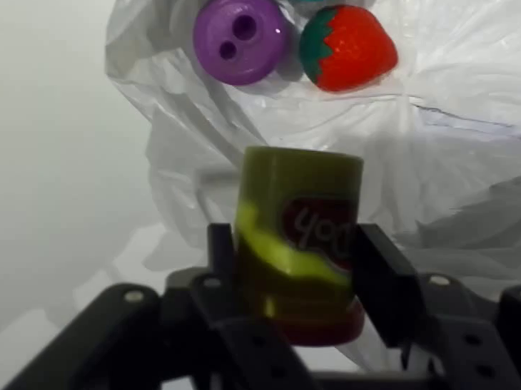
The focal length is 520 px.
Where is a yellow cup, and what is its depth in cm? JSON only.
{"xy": [297, 208], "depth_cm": 16.1}
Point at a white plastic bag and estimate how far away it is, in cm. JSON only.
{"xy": [500, 133], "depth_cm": 28.9}
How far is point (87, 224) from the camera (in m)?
0.359
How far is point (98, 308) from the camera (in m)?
0.114
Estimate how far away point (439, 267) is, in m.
0.301
